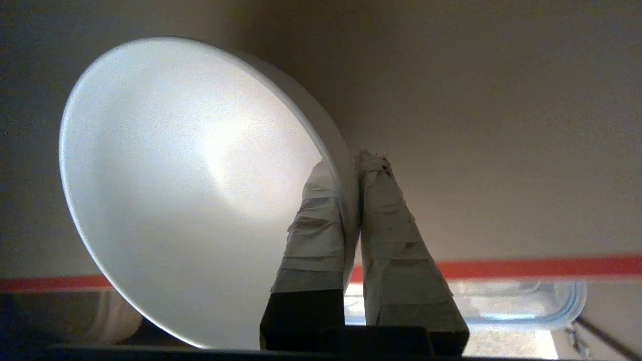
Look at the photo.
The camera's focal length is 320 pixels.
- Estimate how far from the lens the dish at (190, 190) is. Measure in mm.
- roughly 158 mm
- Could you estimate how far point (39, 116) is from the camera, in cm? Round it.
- roughly 26 cm
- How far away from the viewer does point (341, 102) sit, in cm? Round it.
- roughly 17 cm
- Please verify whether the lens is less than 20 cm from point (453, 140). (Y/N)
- Y
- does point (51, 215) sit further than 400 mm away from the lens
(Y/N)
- N
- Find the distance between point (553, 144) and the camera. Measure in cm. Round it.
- roughly 14 cm
